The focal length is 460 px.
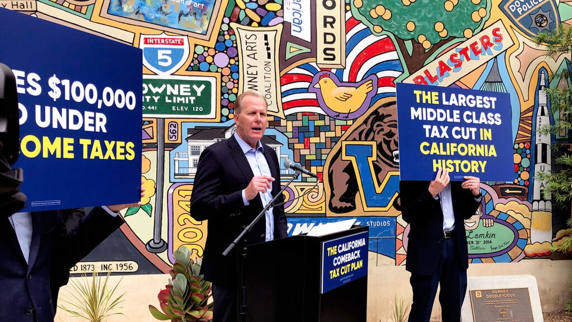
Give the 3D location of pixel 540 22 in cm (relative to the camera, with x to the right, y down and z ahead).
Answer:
(322, -175, 586)

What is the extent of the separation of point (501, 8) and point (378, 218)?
3068 millimetres

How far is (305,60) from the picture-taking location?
5.52 metres

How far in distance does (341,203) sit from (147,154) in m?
2.32

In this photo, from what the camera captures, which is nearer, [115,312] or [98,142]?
[98,142]

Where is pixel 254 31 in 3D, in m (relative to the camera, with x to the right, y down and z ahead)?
(-0.37, -1.51, 5.43)

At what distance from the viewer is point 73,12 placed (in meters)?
5.14

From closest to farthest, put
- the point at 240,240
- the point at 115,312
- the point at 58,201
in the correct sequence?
the point at 58,201, the point at 240,240, the point at 115,312

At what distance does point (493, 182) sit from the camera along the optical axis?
5746 mm

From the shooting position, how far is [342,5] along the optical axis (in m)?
5.56

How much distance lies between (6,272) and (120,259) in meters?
3.44

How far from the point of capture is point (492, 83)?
580 cm

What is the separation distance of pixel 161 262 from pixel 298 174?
2.95 meters

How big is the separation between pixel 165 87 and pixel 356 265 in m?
3.07

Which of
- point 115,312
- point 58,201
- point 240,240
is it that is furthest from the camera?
point 115,312

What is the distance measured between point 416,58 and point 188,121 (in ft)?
9.40

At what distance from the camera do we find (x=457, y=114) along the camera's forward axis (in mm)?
3854

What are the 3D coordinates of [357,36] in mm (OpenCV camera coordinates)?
(868, -1511, 5605)

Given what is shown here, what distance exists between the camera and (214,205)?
2.98 metres

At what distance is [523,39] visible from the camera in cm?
584

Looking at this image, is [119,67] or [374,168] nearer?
[119,67]

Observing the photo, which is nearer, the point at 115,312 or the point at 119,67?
the point at 119,67

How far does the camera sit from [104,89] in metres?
2.22
